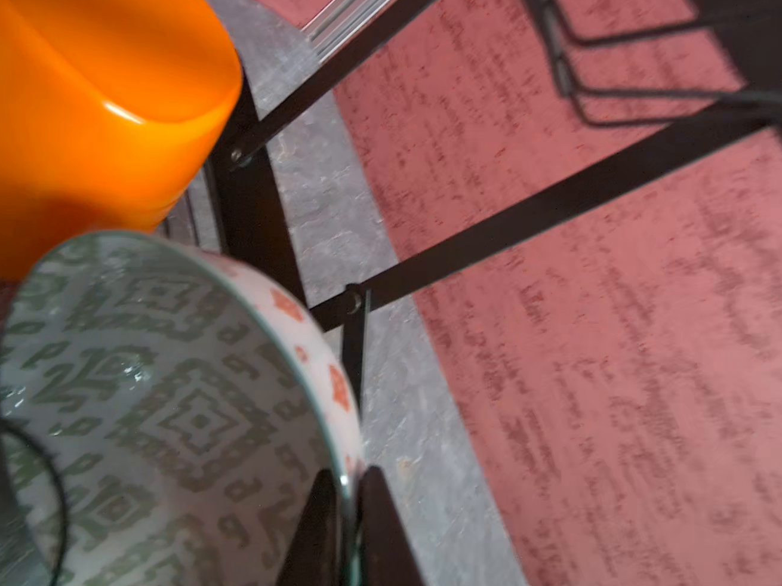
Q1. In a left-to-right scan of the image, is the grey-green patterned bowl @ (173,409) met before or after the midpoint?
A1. Before.

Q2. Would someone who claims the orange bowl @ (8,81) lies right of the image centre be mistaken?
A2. Yes.

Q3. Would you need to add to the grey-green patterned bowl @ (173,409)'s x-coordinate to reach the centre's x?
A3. Yes.

